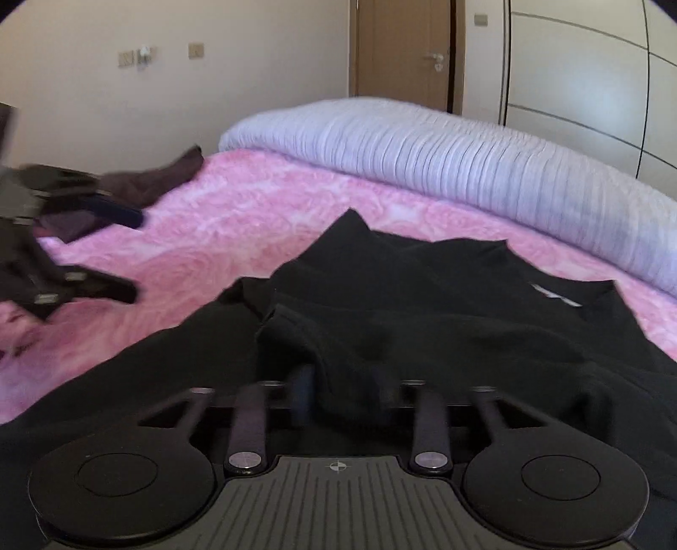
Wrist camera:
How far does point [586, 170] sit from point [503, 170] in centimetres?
13.1 centimeters.
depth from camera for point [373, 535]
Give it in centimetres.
3.6 centimeters.
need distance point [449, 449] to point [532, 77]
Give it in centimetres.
209.8 centimeters.
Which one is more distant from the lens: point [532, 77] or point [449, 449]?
Point [532, 77].
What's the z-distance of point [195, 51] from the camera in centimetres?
121.1 centimeters.
